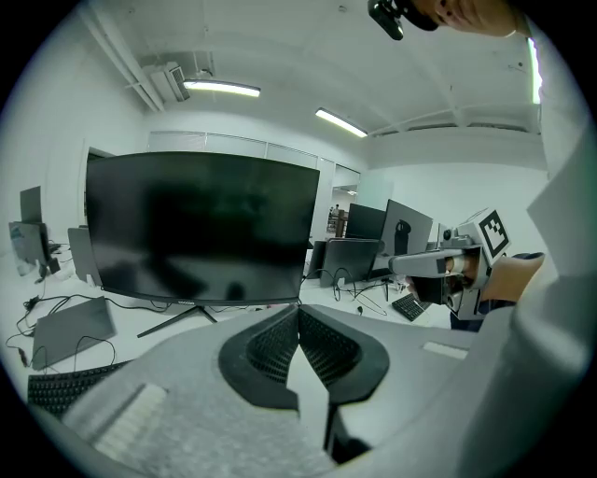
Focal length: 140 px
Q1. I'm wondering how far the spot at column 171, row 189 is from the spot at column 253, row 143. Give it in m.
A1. About 3.001 meters.

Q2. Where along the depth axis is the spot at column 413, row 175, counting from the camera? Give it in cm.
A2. Close to 254.4 centimeters.

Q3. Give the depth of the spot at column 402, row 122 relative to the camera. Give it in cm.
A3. About 223.1 centimeters from the camera.

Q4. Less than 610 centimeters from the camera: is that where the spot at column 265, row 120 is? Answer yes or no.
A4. yes

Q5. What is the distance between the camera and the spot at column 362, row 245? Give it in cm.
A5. 68.6 centimeters, roughly.

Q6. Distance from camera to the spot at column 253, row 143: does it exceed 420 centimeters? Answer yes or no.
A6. no

